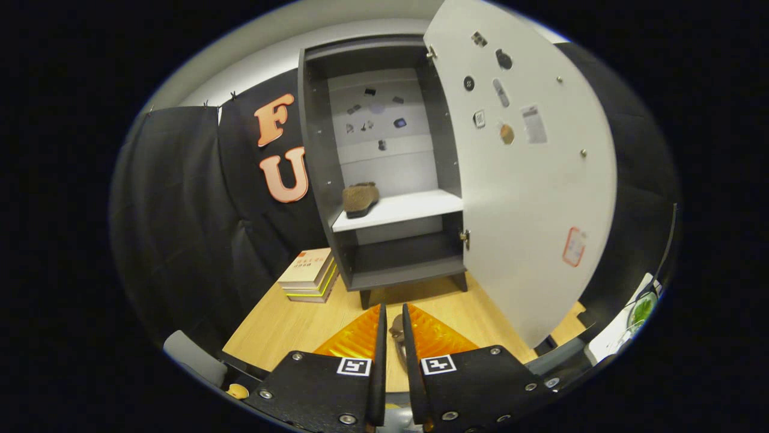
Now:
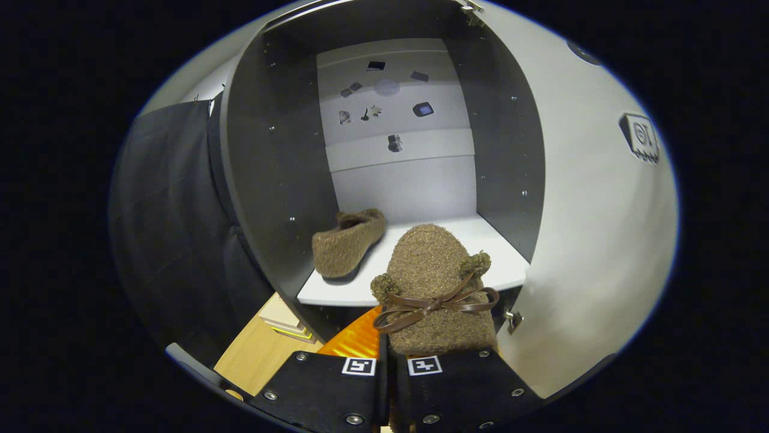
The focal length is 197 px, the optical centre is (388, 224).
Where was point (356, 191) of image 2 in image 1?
[357, 176]
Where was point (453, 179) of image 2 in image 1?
[421, 167]
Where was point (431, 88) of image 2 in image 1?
[405, 108]
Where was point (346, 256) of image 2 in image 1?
[362, 199]
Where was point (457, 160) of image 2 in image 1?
[422, 154]
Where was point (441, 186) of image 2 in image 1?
[414, 171]
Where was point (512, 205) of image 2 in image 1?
[454, 175]
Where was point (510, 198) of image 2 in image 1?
[453, 171]
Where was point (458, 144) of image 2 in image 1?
[422, 144]
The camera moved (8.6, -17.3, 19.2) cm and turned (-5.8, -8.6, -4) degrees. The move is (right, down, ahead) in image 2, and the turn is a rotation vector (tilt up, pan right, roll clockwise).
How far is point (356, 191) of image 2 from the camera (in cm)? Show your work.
Same point in image 1: (357, 176)
Lens distortion: too large to triangulate
Estimated depth ≈ 47.5 cm
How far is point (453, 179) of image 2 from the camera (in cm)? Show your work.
Same point in image 1: (421, 167)
Lens distortion: too large to triangulate
Estimated depth ≈ 44.5 cm
